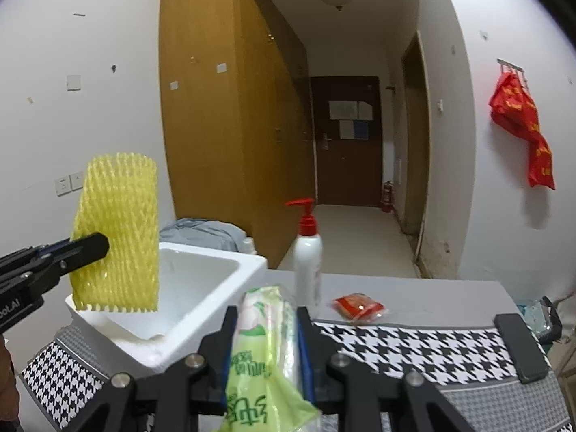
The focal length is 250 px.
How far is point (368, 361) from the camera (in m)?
0.303
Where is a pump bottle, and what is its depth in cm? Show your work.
Location: (307, 253)
Endpoints: (293, 258), (322, 255)
Size in pixels = sqrt((322 - 293)^2 + (258 - 255)^2) = 29 px
Actual size ≈ 4.3 cm
Distance from the camera = focal length * actual size / size in pixels = 250 * 4.3 / 29 = 37.1 cm
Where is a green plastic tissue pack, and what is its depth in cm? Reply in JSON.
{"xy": [266, 379], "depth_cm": 7.3}
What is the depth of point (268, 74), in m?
1.585
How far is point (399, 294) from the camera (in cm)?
43.0
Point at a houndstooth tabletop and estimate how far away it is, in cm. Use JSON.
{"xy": [428, 363], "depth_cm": 27.3}
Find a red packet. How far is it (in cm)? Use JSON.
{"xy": [359, 305], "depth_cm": 38.5}
